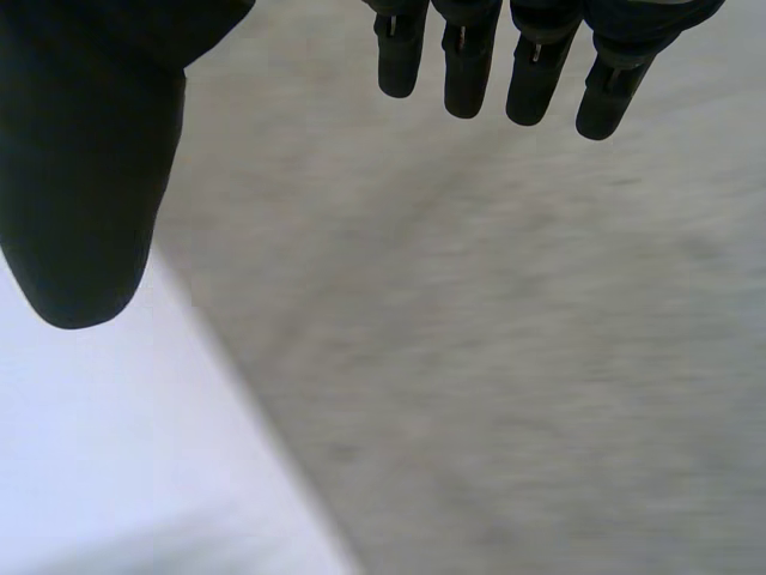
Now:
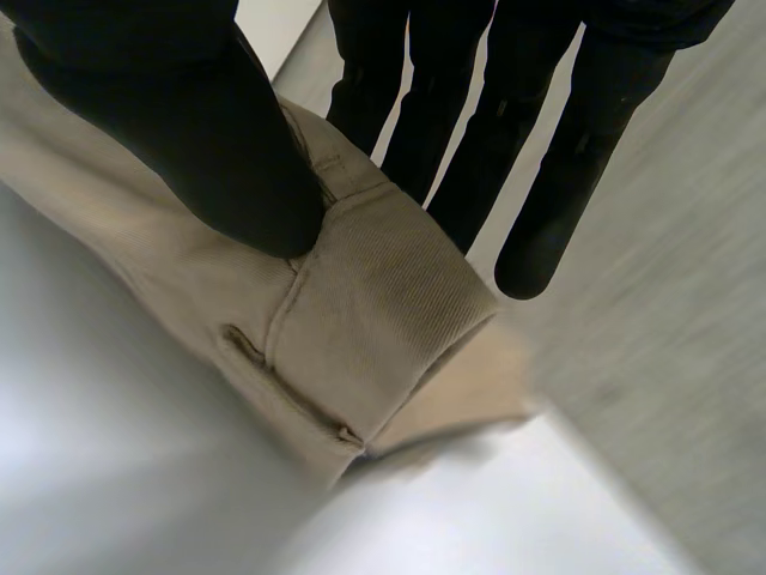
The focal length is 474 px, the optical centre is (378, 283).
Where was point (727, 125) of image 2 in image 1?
[452, 225]
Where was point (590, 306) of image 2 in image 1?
[335, 368]
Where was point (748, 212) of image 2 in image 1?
[460, 298]
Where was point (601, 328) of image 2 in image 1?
[342, 390]
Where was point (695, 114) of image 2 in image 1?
[432, 213]
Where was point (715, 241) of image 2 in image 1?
[436, 319]
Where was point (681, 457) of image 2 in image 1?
[393, 516]
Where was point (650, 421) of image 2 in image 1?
[372, 481]
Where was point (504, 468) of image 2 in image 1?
[175, 510]
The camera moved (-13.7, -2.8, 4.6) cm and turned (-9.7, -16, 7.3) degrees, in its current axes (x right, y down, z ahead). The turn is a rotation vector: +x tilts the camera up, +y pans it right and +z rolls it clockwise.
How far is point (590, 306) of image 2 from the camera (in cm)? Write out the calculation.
In image 1: (335, 368)
Lens distortion: small
With the camera's turn undone = (335, 368) rotated by (9.7, 16, -7.3) degrees = (474, 284)
Parallax in x = 474 - 590 = -116 px
Pixels from centre = 474 - 378 = 96 px
Depth = (focal length * move right - pixels from centre * move ahead) / parallax = (474 * (-13.7) - 96 * 4.6) / (-116) = (-6493.8 - 441.6) / (-116) = -6935.4 / (-116) = 59.8 cm
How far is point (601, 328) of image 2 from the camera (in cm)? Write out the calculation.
In image 1: (342, 390)
Lens distortion: small
With the camera's turn undone = (342, 390) rotated by (9.7, 16, -7.3) degrees = (484, 304)
Parallax in x = 484 - 601 = -117 px
Pixels from centre = 484 - 378 = 106 px
Depth = (focal length * move right - pixels from centre * move ahead) / parallax = (474 * (-13.7) - 106 * 4.6) / (-117) = (-6493.8 - 487.6) / (-117) = -6981.4 / (-117) = 59.7 cm
